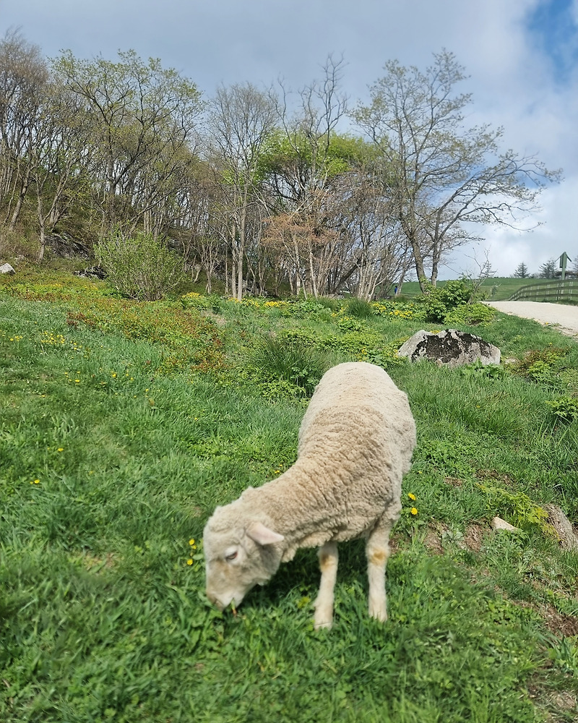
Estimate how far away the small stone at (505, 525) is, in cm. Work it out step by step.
Edge pixels: (492, 519), (515, 531)
True size ≈ 24.8 cm
Apparent size = √((515 - 492)² + (531 - 519)²) = 26 px
Focal length ≈ 420 px
Distance from the camera = focal length · true size / apparent size = 420 · 24.8 / 26 = 400.6 cm
